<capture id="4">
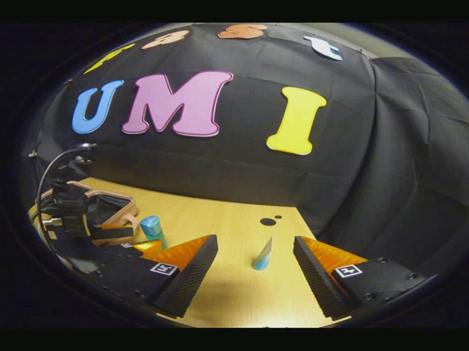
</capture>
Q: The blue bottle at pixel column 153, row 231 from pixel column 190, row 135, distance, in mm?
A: 354 mm.
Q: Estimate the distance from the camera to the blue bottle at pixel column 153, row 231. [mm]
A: 240 mm.
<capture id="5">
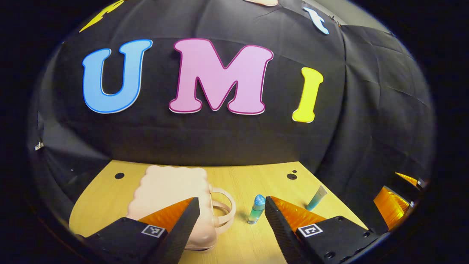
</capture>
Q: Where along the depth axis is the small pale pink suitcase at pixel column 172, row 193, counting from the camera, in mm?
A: 305 mm.
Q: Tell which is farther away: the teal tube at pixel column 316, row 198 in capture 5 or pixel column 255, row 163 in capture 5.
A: Pixel column 255, row 163 in capture 5.
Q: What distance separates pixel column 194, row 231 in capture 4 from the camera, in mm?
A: 385 mm.
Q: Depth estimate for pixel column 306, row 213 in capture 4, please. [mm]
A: 633 mm.
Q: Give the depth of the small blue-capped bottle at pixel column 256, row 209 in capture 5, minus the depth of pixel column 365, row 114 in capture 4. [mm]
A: -83 mm.
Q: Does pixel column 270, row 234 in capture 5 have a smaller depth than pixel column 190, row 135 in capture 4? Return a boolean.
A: True
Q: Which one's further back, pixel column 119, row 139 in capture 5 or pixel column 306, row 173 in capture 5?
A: Pixel column 306, row 173 in capture 5.
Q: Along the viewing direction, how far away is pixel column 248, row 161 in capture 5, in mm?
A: 700 mm.
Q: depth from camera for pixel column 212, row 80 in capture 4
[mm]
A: 384 mm.
